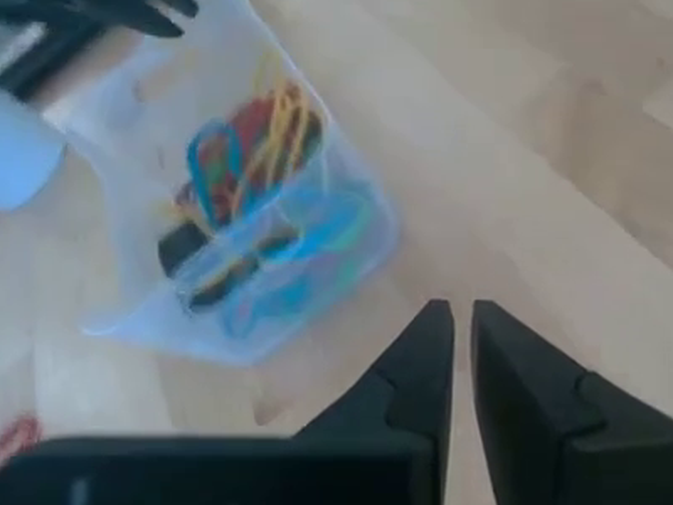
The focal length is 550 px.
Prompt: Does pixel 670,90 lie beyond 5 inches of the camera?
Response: Yes.

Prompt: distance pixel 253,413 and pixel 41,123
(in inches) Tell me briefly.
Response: Estimated: 15.4 inches.

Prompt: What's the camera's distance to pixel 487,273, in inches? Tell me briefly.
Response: It's about 9.4 inches away.

